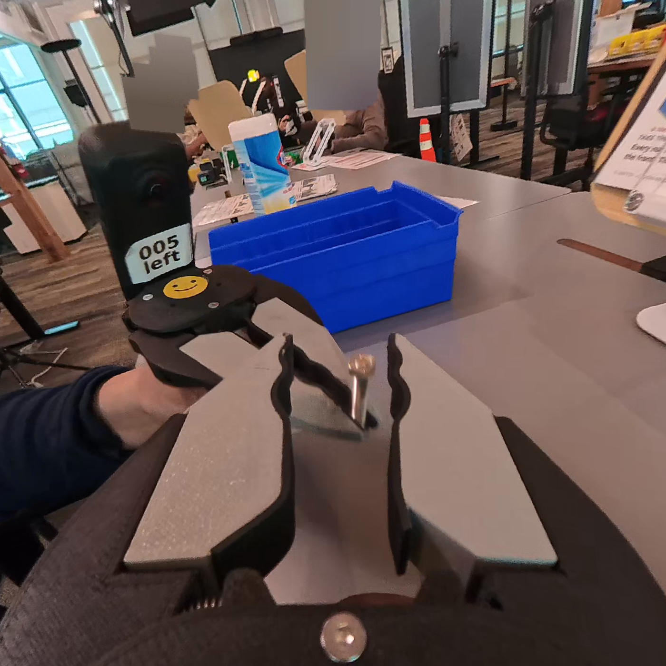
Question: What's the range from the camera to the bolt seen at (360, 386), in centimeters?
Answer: Roughly 14.9 cm.

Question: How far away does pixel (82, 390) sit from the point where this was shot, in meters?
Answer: 0.303 m or so.

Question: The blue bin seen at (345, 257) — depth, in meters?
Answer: The camera is 0.396 m from the blue bin seen at (345, 257).

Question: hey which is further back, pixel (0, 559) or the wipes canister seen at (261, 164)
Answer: The farther one is the wipes canister seen at (261, 164).

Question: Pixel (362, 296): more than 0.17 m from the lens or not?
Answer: yes

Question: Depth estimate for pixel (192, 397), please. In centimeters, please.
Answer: Around 23.1 cm.

